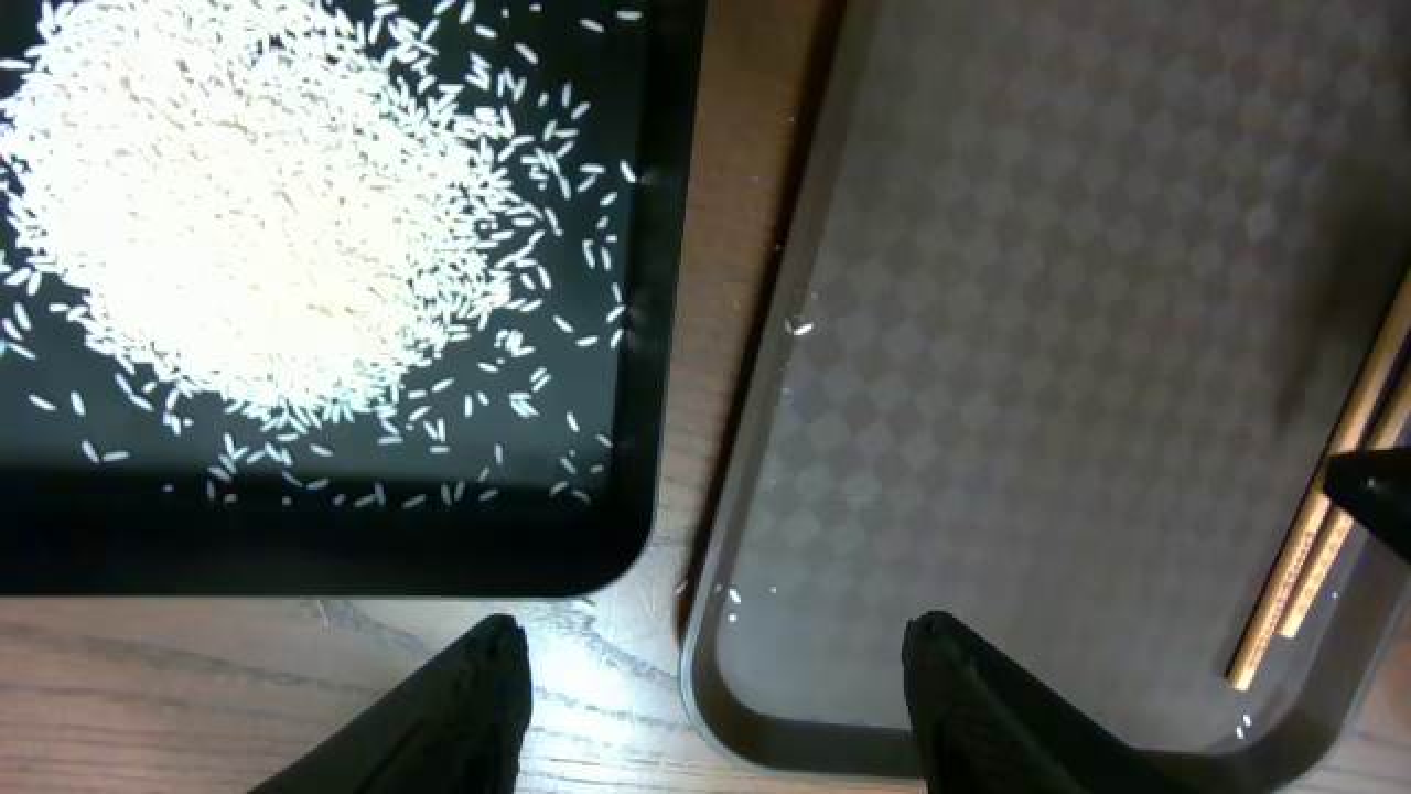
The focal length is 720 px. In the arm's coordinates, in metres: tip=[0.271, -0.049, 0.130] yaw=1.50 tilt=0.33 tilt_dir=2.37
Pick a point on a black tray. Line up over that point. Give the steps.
Black tray: at (100, 532)
Where the gripper would land: (614, 418)
Error right in the picture ≈ -0.146 m
Error up in the picture ≈ -0.026 m
Picture right, in the arm's axes = (cos(yaw), sin(yaw)) = (cos(1.50), sin(1.50)) = (0.071, 0.997)
Picture up, in the arm's axes = (-sin(yaw), cos(yaw)) = (-0.997, 0.071)
Move = error right × picture right + error up × picture up = -0.146 × (0.071, 0.997) + (-0.026) × (-0.997, 0.071) = (0.016, -0.147) m
Goal = tip + move = (0.271, -0.049) + (0.016, -0.147) = (0.287, -0.196) m
Distance to move = √(0.016² + (-0.147)²) = 0.148 m
Lined up before the move (within 0.02 m)? 0.148 ≥ 0.02, so no
